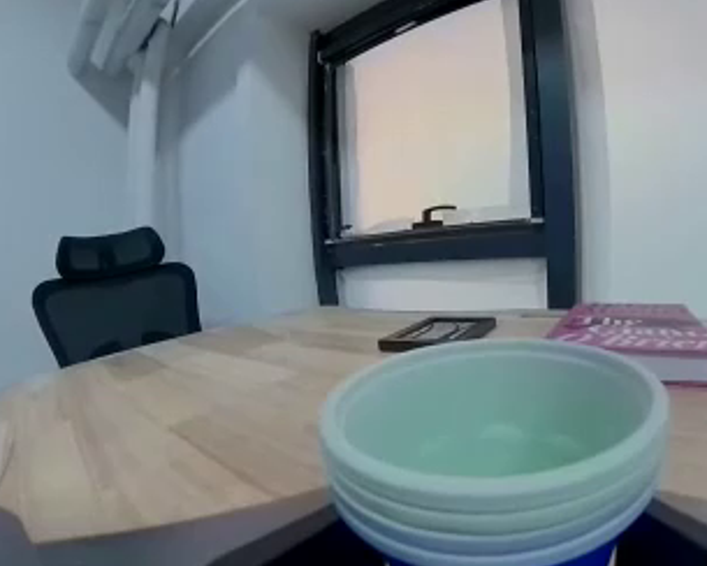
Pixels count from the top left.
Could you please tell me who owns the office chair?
I'm afraid the photo can't show who owns the chair.
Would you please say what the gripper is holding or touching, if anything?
It seems to be holding or touching a stack of round, pale green and blue bowls or cups.
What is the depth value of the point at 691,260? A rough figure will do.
23 inches
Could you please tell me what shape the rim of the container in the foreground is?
Round
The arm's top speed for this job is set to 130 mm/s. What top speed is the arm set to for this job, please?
130 mm/s
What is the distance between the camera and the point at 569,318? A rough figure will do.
13 inches
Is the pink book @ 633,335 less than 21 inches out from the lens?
yes
